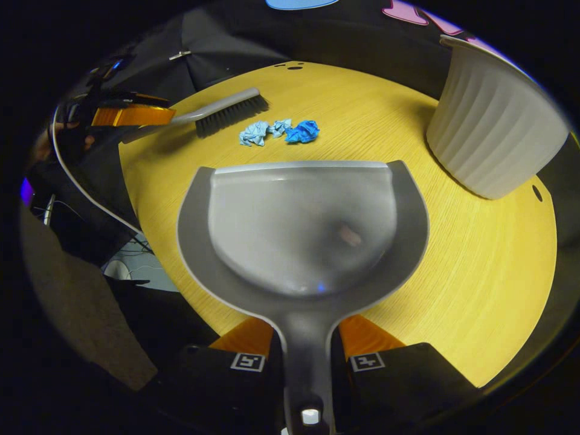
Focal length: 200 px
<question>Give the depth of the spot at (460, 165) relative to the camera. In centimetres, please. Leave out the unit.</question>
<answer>17.4</answer>
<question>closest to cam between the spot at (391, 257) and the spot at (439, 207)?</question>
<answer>spot at (391, 257)</answer>
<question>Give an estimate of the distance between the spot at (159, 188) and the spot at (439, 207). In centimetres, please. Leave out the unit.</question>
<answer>40.8</answer>
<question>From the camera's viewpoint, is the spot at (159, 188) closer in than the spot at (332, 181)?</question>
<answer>no</answer>
